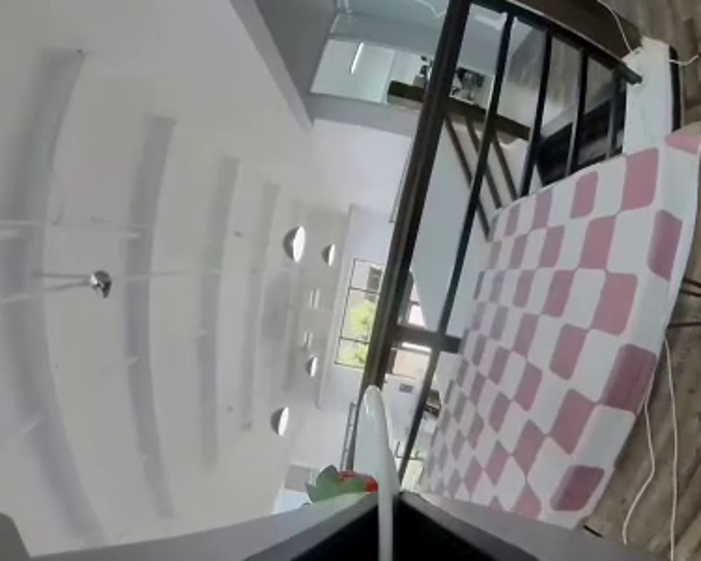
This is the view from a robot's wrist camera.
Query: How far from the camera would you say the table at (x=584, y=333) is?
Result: Roughly 328 mm
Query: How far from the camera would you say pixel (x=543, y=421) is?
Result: Roughly 354 mm
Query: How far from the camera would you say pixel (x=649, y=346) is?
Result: Roughly 230 mm
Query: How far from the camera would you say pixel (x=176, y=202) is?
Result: Roughly 3464 mm
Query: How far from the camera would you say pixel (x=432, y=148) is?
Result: Roughly 923 mm
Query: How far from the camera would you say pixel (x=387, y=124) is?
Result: Roughly 3434 mm
